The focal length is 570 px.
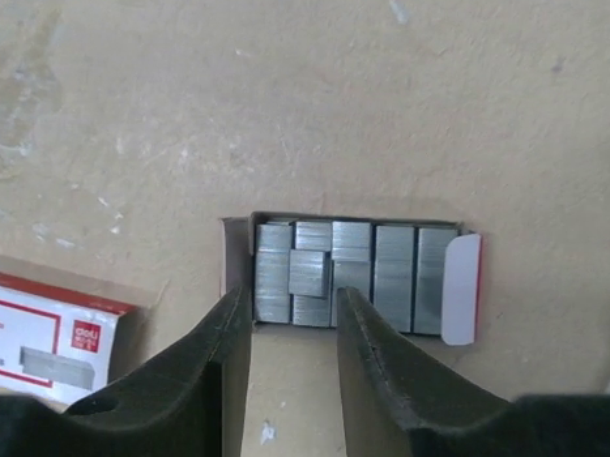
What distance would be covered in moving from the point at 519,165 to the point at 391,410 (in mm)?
135

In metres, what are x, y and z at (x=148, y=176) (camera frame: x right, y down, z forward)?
(-0.056, -0.018, 0.201)

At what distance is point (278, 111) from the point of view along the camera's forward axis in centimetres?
19.3

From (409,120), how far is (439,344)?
75 millimetres

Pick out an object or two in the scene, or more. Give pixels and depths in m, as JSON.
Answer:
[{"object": "small grey tray", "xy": [461, 289], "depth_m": 0.174}, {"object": "staples", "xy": [349, 270], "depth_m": 0.185}]

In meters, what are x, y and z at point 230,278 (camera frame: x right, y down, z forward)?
(-0.024, 0.017, 0.186)

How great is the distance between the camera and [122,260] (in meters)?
0.20

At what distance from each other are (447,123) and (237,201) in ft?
0.25

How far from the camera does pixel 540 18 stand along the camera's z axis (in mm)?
179

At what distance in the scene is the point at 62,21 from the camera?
201mm

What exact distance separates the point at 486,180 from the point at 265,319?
86 mm

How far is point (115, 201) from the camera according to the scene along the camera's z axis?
0.20 meters

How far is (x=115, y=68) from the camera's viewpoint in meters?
0.20

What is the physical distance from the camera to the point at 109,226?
0.20 metres

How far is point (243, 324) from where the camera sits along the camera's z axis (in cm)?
12.4

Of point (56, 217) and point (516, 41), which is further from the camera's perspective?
point (56, 217)
